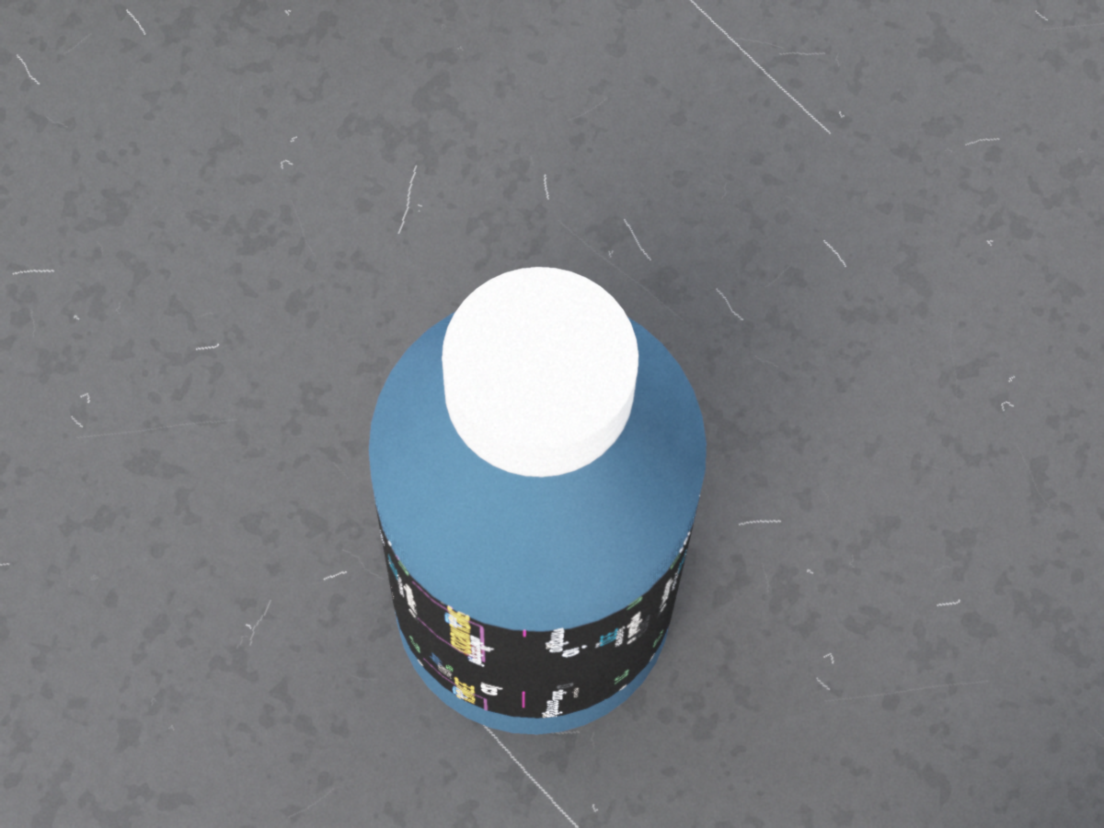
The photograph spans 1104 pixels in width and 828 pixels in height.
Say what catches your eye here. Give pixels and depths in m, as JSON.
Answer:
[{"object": "bottle", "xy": [535, 500], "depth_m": 0.373}]

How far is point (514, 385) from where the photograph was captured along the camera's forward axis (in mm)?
358

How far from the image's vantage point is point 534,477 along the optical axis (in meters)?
0.370

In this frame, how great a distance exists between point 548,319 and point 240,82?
0.190 m

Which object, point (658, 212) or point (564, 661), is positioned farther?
point (658, 212)

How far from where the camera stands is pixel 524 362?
1.178 ft

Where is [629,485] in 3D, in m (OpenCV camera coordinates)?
(0.013, 0.012, 0.379)

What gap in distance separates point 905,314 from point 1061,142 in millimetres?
56

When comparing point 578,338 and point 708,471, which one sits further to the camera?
point 708,471

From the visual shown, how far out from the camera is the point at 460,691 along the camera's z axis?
458mm

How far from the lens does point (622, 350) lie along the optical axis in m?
0.360

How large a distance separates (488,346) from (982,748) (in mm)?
172

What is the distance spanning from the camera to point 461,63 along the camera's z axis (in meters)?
0.531

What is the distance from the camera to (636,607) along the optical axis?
409 millimetres

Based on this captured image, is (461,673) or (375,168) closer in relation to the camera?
(461,673)

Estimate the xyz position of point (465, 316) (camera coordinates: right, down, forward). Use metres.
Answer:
(-0.013, -0.015, 0.362)

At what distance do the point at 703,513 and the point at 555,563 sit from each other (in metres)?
0.116

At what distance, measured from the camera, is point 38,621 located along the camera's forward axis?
19.04 inches
